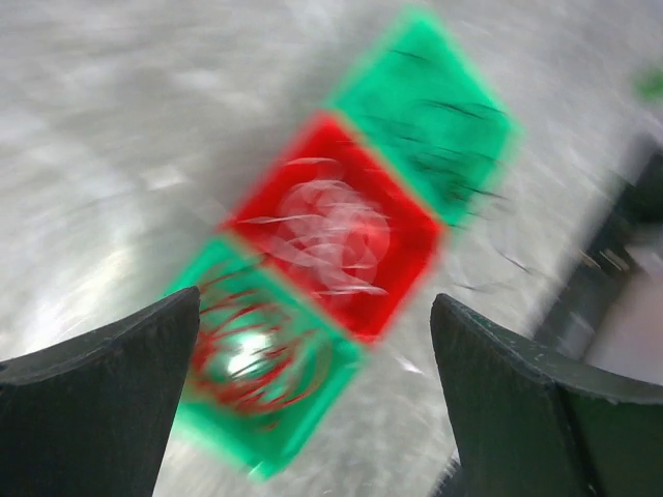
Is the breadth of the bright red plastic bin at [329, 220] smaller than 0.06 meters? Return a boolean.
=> false
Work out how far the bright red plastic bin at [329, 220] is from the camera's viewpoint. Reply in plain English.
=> 0.372 meters from the camera.
